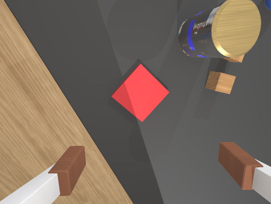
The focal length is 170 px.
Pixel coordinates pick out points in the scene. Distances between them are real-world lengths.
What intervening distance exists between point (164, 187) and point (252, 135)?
0.251 m

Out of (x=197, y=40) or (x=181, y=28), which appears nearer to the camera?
(x=197, y=40)

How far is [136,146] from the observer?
350 mm

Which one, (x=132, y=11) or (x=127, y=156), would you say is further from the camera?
(x=127, y=156)

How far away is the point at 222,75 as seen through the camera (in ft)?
1.002

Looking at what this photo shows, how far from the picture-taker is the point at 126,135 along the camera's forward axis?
34.0 centimetres

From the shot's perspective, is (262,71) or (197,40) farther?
(262,71)

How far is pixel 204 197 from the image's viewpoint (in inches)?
16.73

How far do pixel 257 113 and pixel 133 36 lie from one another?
1.128ft

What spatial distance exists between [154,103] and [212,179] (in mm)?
264

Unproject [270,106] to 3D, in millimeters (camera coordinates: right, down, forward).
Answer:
(327, 11, 390)

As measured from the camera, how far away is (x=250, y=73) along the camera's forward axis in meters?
0.356

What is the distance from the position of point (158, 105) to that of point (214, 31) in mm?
168

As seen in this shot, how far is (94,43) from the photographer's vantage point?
0.285 m

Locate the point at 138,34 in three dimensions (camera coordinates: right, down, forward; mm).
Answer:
(6, -119, 294)

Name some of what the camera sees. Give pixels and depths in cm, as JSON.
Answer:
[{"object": "can", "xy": [221, 30], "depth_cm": 20.6}, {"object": "tile", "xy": [140, 93], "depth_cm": 31.3}, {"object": "block", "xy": [220, 82], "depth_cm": 30.8}]

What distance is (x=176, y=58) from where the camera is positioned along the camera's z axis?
1.042 feet

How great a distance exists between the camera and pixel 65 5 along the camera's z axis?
264 millimetres
